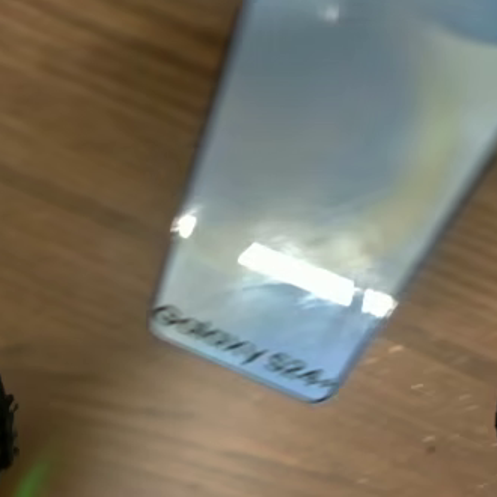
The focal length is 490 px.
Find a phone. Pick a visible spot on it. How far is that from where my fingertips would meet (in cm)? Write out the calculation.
Where the fingertips would meet: at (238, 399), depth ~ 9.5 cm
Phone: at (398, 50), depth ~ 12.6 cm
Ahead = object depth - fingertip depth = 12.6 - 9.5 = 3.1 cm
Right of the fingertips ~ 4.1 cm
Down from the fingertips ~ -7.9 cm
Total distance = sqrt(ahead**2 + right**2 + down**2) = sqrt(3.1**2 + 4.1**2 + (-7.9)**2) = 9.4 cm
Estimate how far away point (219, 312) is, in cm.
18.0
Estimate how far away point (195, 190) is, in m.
0.160
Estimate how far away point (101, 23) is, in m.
0.141
